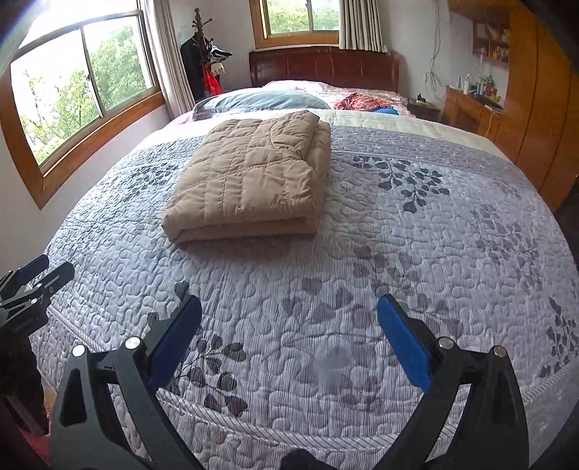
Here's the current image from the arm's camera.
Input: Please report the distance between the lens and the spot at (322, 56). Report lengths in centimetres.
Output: Around 187.2 centimetres.
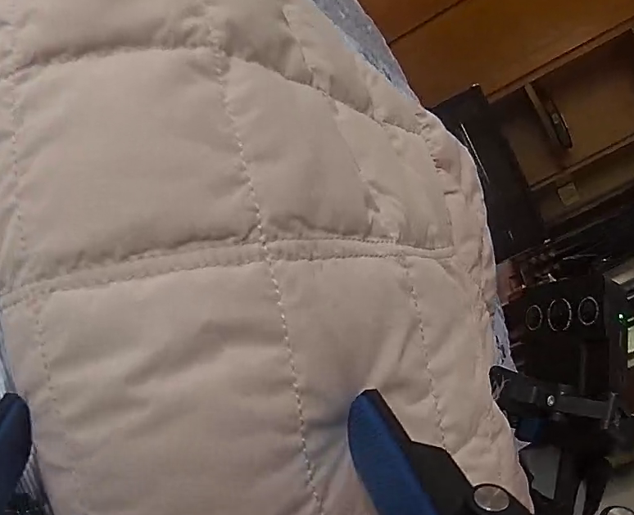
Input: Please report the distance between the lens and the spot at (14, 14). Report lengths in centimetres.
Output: Around 10.1 centimetres.
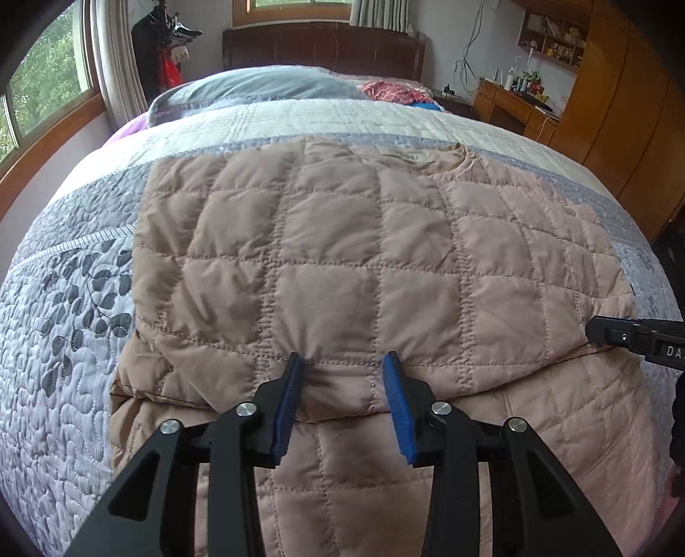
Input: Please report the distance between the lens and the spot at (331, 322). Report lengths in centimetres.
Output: Around 12.1 centimetres.
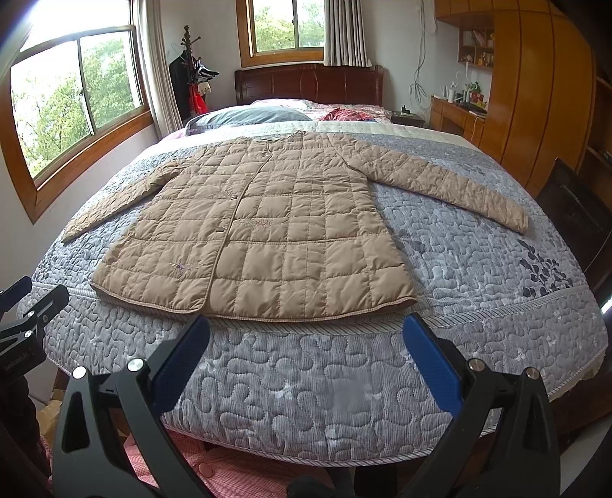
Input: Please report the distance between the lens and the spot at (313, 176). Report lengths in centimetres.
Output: Around 43.2 centimetres.
